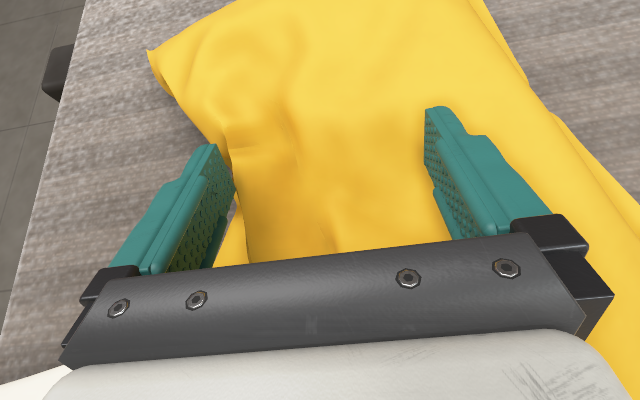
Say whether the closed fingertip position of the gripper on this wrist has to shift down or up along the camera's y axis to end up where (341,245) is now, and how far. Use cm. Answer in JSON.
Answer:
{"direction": "down", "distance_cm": 4.4}

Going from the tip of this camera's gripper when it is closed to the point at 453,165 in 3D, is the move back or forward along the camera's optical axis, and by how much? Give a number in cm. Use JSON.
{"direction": "back", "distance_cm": 4.8}

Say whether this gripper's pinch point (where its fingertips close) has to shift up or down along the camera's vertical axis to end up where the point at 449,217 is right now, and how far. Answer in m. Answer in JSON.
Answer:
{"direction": "down", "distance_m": 0.029}

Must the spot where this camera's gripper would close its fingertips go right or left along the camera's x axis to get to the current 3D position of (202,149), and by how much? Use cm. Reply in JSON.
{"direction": "left", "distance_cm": 5.4}

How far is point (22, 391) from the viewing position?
170 mm

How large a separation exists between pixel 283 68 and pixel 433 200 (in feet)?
0.398

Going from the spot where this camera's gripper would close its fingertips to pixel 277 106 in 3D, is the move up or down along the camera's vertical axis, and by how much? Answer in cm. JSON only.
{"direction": "up", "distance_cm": 3.6}

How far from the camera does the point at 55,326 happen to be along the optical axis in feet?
0.652

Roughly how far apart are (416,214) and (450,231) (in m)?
0.037

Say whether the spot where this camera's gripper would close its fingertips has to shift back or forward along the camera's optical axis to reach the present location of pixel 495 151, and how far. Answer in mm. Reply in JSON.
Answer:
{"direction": "back", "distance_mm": 49}

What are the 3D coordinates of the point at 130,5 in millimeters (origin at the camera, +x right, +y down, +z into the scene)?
(-179, -184, 300)

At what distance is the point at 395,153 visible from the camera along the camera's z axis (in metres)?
0.159

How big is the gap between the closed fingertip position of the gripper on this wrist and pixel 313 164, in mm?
30

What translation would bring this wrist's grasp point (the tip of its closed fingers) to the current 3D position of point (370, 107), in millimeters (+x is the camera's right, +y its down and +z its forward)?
(25, -26, 14)

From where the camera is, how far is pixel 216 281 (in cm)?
6.9

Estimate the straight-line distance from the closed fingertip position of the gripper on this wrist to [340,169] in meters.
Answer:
0.024

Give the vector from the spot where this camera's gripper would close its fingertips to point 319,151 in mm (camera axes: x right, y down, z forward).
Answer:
(-1, -4, 26)

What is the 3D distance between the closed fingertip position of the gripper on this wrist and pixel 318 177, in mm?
31

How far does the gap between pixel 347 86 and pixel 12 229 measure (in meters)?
1.086

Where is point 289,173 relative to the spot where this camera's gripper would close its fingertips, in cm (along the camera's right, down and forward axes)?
(-1.9, 0.7, 3.3)
